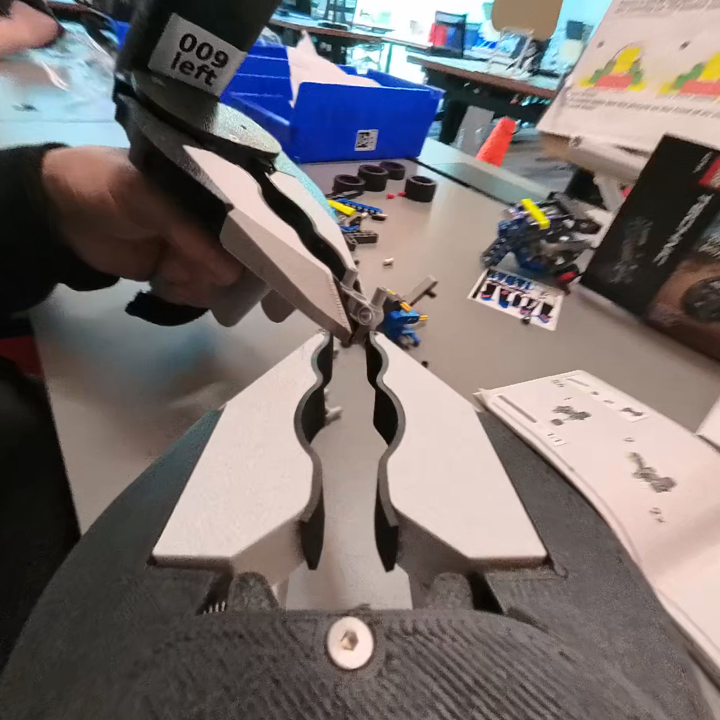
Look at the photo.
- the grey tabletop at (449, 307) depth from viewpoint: 0.348 meters
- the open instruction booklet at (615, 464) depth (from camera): 0.219 meters
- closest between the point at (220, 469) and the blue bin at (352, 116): the point at (220, 469)
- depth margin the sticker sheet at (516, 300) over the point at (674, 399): 0.077 meters
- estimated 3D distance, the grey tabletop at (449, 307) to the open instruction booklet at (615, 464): 0.177 meters
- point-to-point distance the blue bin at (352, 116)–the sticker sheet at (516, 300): 0.411 meters
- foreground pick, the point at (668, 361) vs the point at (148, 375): the point at (148, 375)
